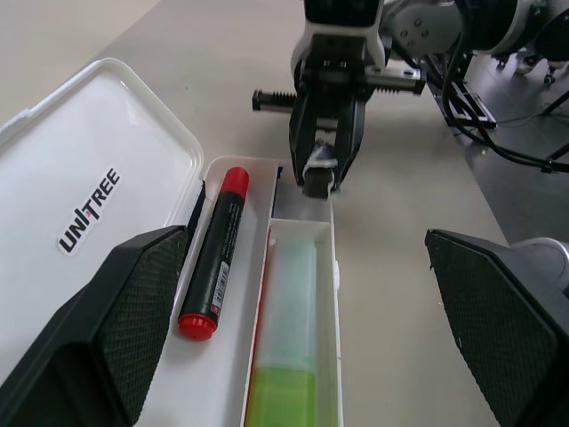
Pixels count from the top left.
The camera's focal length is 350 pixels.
Input: What distance is there between the green marker @ (287, 357) and the spot at pixel (102, 165), in millimeters?
Output: About 134mm
Input: How far into the scene is the green marker @ (287, 357), counting from the camera, in millimeters?
Output: About 167mm
Input: What depth does the camera see the spot at pixel (150, 116) at, in millimeters?
Output: About 227mm
Input: From the camera, how far is the spot at pixel (128, 255), in millimeters?
Output: About 73mm
